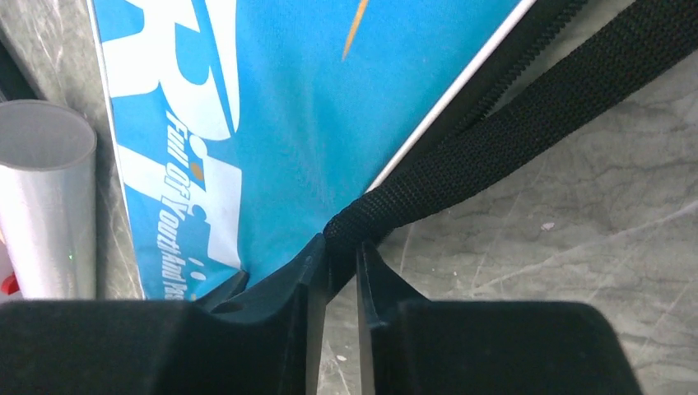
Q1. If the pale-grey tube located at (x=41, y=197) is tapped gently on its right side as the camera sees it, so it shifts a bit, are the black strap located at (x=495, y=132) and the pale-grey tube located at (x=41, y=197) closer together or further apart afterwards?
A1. Further apart

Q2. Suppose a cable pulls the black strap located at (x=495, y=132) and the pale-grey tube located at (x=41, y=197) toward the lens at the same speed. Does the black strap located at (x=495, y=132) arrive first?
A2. Yes

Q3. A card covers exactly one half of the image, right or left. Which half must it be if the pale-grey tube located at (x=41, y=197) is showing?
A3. Right

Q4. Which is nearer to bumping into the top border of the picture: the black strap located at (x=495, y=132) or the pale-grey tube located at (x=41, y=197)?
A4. The black strap

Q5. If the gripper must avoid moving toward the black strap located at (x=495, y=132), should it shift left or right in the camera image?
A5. Left

